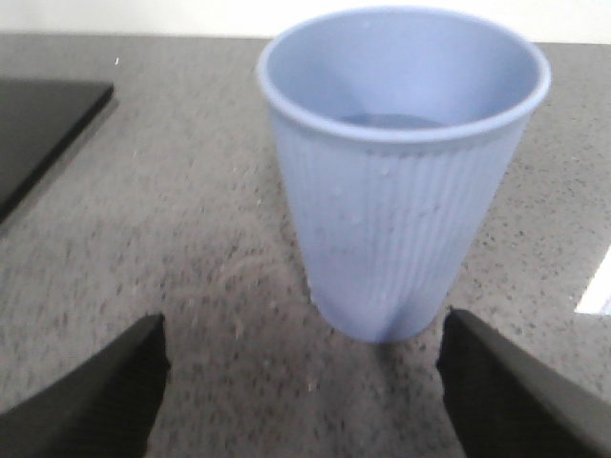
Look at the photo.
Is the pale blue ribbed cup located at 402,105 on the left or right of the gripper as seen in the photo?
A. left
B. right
B

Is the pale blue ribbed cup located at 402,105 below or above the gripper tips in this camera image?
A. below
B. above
B

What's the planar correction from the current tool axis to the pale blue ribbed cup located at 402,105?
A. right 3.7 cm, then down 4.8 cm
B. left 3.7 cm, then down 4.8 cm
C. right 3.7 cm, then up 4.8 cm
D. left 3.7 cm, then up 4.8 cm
C

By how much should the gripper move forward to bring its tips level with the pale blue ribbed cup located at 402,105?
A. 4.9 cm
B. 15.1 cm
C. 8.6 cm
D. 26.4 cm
C

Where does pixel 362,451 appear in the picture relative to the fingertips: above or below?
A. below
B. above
A

